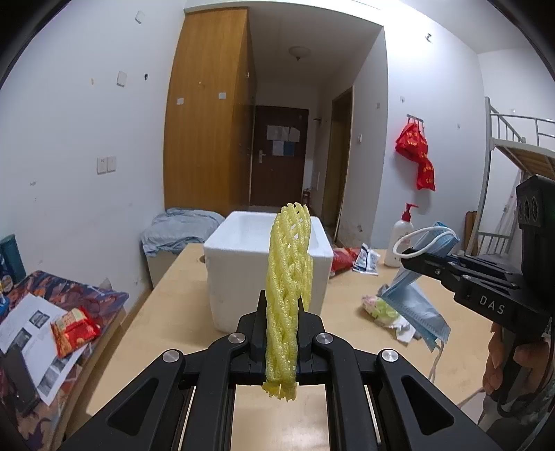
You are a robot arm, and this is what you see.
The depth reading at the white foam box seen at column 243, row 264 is 10.8 in.
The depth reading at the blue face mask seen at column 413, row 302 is 7.0 in.
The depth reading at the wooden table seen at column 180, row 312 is 14.2 in.
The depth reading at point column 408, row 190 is 64.7 in.
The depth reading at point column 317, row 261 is 10.6 in.
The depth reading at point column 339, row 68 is 89.0 in.
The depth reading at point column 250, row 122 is 117.4 in.
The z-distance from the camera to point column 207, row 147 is 60.0 in.
